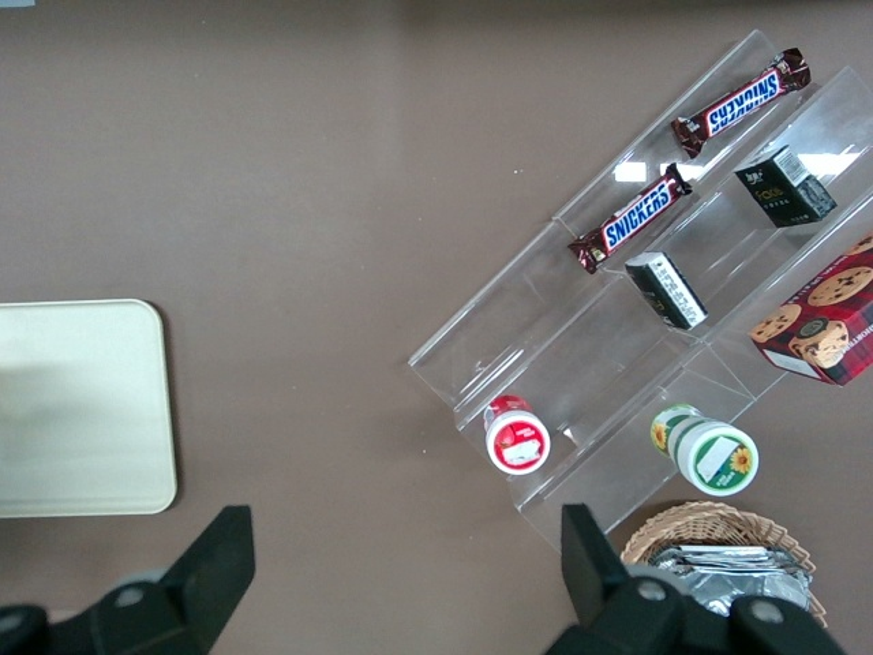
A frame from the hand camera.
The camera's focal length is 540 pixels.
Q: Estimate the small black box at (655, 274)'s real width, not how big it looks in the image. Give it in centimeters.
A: 3.8
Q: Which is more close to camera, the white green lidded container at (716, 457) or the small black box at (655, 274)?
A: white green lidded container
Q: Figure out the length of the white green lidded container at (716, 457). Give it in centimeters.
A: 8.2
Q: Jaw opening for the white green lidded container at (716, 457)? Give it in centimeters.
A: 4.6
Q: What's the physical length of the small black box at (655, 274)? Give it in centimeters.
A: 7.7
